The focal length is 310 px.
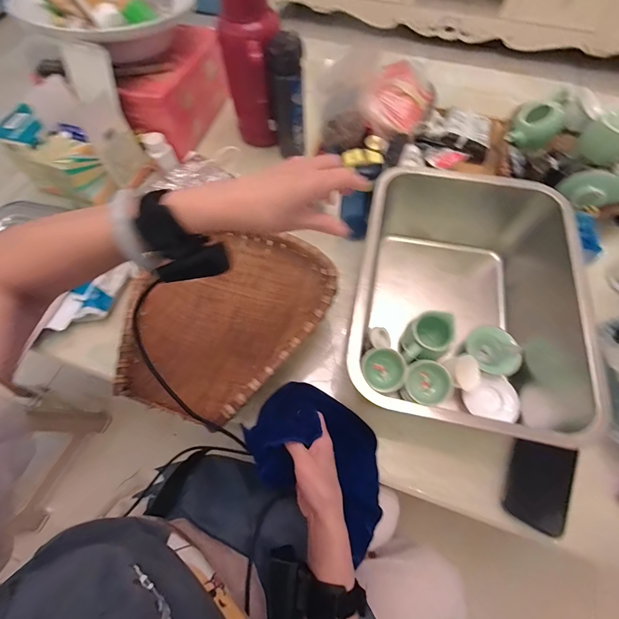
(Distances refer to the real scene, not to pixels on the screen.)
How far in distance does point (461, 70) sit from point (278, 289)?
1.94 metres

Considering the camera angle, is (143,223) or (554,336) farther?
(554,336)

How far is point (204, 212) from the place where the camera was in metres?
0.26

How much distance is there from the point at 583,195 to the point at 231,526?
2.571 feet

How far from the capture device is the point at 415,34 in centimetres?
189.8

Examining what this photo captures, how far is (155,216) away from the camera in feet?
0.86

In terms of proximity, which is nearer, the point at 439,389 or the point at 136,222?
the point at 136,222

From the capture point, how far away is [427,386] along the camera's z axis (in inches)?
18.53

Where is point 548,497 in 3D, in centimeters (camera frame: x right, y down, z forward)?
(32.1, 25.3, 42.2)

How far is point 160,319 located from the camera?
1.673ft

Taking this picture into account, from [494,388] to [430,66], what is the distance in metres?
1.93

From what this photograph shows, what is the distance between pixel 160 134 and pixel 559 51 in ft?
7.54

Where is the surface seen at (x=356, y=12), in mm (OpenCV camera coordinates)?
(270, -1708, 1804)

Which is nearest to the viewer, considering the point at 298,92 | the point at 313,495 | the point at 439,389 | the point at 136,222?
the point at 136,222

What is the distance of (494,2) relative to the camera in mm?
1799

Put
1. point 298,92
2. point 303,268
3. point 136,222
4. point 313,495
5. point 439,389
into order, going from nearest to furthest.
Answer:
point 136,222 < point 313,495 < point 439,389 < point 303,268 < point 298,92

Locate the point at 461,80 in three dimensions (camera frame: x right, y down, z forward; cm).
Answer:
(81.1, -121.8, 166.9)

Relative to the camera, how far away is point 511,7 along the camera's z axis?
1664 mm

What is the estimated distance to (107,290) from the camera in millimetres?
563

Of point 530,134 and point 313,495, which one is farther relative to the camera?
point 530,134

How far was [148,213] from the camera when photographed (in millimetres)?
259

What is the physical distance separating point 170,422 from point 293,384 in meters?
0.65

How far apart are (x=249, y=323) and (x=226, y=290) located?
7.4 centimetres
